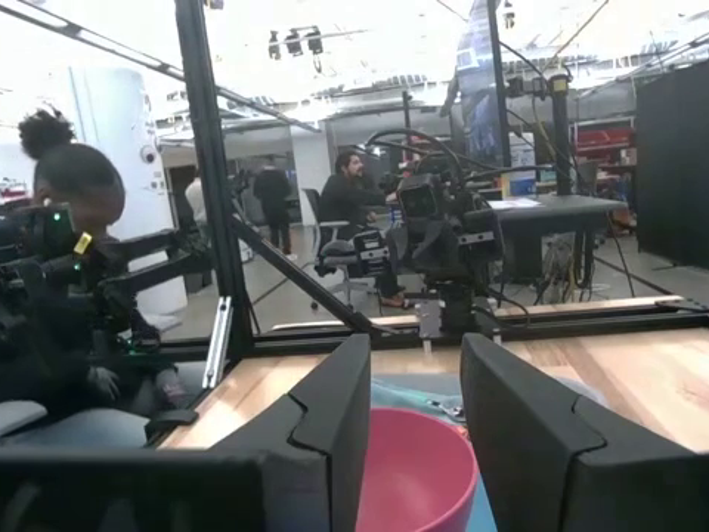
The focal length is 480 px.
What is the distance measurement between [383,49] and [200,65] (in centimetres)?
418.1

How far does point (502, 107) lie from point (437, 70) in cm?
300.9

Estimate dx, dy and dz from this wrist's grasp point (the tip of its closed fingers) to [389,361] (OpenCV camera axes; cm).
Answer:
(3.9, 12.5, 61.5)

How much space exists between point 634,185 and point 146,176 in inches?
180.00

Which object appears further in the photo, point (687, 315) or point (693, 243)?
point (693, 243)

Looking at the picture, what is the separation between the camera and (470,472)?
31.5 centimetres

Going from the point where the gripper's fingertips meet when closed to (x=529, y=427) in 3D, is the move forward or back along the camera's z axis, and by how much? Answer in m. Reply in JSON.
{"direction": "back", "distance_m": 0.039}

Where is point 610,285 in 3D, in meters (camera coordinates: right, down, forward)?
(1.989, 0.155, 3.643)

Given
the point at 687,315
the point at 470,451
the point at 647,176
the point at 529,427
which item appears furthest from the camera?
the point at 647,176

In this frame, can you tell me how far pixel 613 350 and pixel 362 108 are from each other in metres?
4.351

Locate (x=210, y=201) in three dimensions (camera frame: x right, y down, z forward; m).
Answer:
(-0.226, -0.101, 0.763)

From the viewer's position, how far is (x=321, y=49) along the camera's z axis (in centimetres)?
456.2

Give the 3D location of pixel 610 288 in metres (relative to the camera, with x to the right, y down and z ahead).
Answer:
(1.942, 0.174, 3.556)

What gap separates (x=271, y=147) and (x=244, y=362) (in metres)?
4.428

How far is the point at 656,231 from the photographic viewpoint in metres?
4.395

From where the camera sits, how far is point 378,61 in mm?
4540

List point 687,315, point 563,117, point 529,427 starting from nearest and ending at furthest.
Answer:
1. point 529,427
2. point 687,315
3. point 563,117

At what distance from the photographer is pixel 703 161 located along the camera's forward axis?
3.749m

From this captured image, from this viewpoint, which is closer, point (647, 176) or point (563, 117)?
point (563, 117)

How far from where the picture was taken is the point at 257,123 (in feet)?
16.026

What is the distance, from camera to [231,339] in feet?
2.600

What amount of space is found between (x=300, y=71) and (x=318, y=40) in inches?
12.91

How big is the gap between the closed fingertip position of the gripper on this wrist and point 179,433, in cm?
54.8

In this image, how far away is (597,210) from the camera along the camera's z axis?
1211 millimetres

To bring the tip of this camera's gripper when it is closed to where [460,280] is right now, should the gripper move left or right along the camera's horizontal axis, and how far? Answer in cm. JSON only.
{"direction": "right", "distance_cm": 15.0}

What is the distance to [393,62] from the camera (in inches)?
178.24

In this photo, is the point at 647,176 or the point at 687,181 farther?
the point at 647,176
